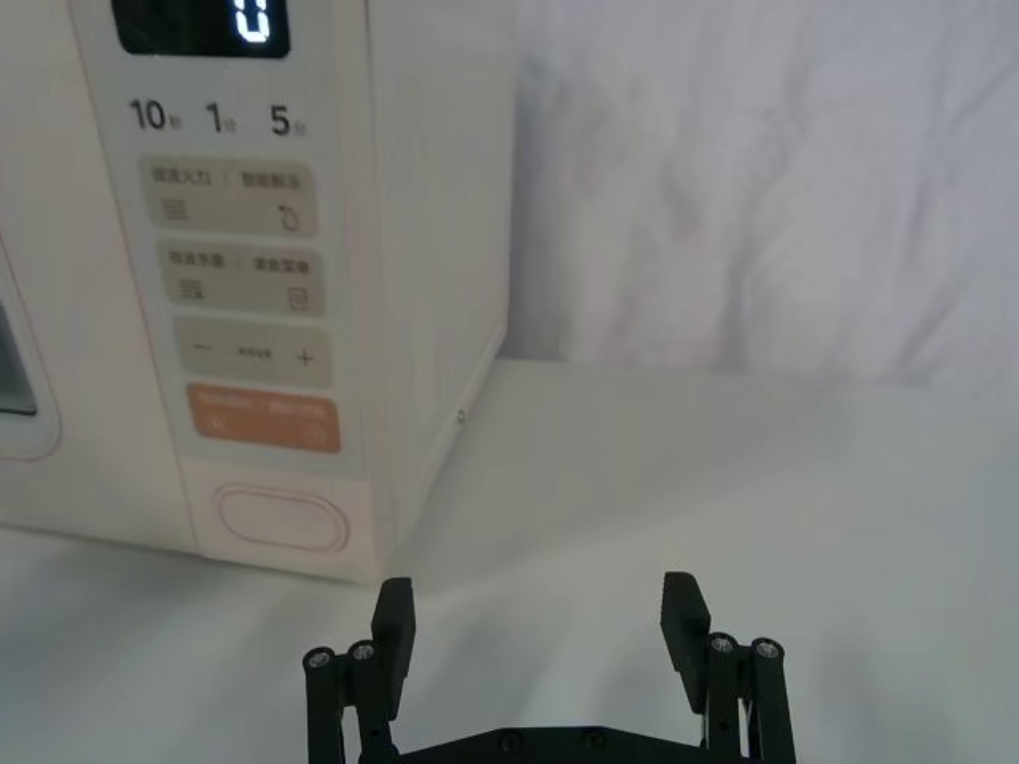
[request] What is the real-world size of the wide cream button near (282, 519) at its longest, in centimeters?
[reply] Probably 5cm.
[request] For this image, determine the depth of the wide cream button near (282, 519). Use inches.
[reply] That's 10in.
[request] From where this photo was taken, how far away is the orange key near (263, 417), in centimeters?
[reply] It's 23cm away.
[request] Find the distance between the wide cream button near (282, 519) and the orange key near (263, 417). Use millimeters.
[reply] Around 47mm.
